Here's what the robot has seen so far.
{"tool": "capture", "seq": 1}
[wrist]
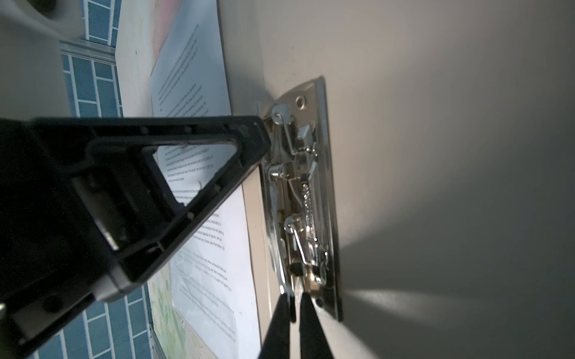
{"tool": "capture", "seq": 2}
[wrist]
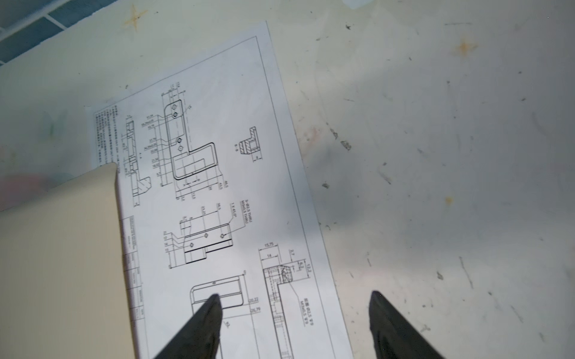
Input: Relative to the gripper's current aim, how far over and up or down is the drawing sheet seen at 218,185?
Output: 60 millimeters to the left, 11 millimeters up.
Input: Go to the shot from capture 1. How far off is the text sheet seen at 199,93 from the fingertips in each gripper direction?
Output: 74 millimeters to the left, 78 millimeters up, 120 millimeters forward.
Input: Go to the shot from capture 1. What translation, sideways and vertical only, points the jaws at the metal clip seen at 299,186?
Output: 5 millimeters to the right, 46 millimeters up.
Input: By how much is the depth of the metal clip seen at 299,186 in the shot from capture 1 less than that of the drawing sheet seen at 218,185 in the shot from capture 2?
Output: 77 millimeters.
